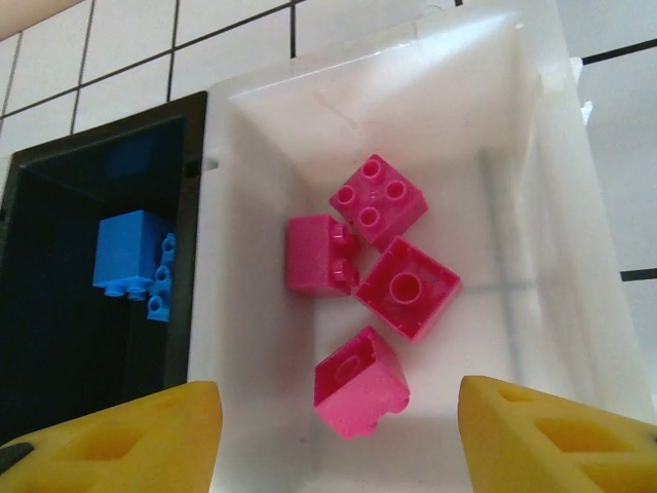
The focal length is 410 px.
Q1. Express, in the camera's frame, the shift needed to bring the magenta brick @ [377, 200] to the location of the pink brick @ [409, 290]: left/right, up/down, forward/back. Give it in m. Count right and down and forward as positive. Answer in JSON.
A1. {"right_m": 0.011, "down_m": 0.038, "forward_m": -0.017}

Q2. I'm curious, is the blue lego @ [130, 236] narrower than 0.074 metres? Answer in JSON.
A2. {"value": true}

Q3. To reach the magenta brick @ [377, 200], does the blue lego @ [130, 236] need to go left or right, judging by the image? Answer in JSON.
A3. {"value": "right"}

